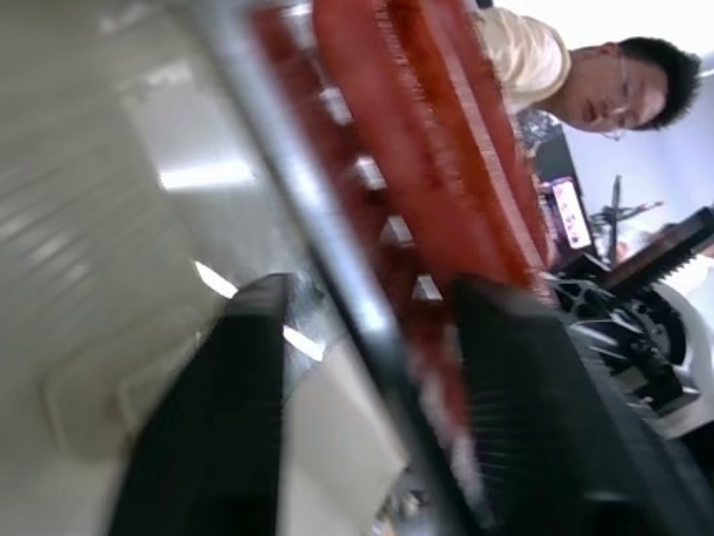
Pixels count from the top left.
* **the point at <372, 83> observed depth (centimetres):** 10.5
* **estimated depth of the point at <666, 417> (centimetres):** 22.1
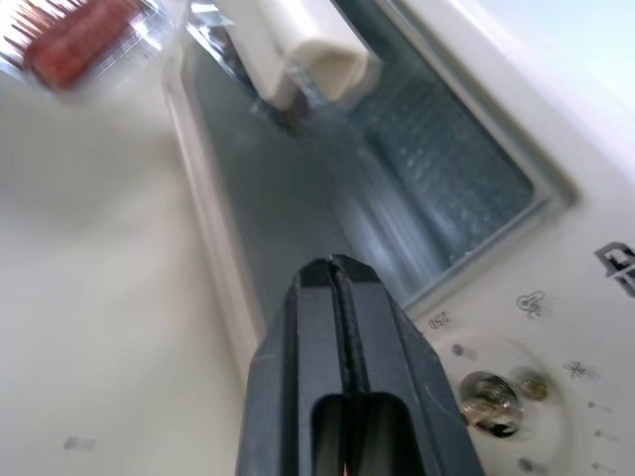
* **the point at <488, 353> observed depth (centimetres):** 10.6
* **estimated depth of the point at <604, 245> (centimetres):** 8.3
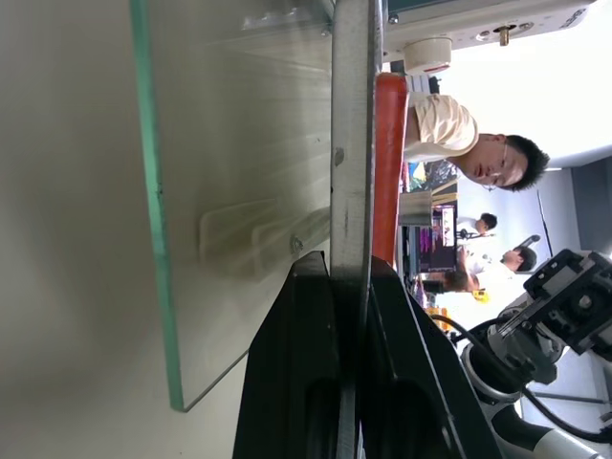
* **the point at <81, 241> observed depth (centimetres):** 9.0
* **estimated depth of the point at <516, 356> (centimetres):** 32.1
